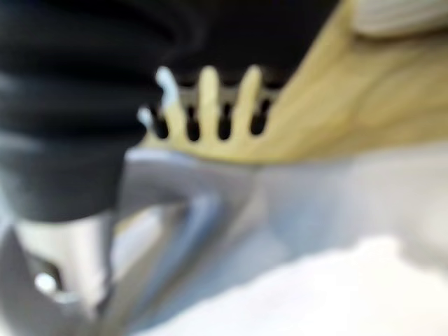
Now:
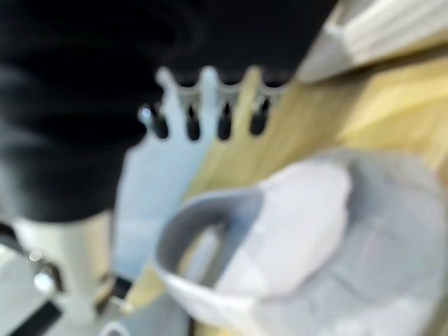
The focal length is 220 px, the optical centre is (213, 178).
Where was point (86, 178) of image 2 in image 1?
on the gripper
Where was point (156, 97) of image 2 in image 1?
on the gripper
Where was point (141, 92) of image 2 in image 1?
on the gripper
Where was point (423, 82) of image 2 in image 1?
out of view
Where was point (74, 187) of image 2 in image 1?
on the gripper
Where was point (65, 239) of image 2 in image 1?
moved
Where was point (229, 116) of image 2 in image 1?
on the gripper
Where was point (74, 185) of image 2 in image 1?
on the gripper
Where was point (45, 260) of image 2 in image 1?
on the gripper
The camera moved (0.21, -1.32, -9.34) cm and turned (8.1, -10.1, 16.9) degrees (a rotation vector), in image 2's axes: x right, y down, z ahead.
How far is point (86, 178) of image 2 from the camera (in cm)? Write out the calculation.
Same point in image 1: it moves with the camera, so can't triangulate
Depth ≈ 6.3 cm
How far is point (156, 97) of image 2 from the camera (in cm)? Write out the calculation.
Same point in image 1: it moves with the camera, so can't triangulate
Depth ≈ 6.2 cm
